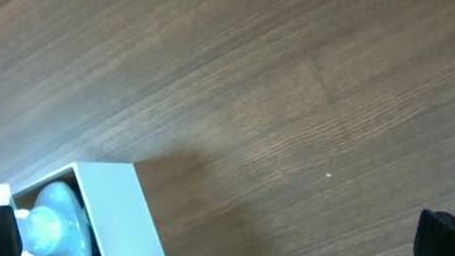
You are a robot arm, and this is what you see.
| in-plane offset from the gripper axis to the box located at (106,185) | 0.12 metres left, 0.19 metres down. |
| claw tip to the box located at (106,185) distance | 0.33 metres. |
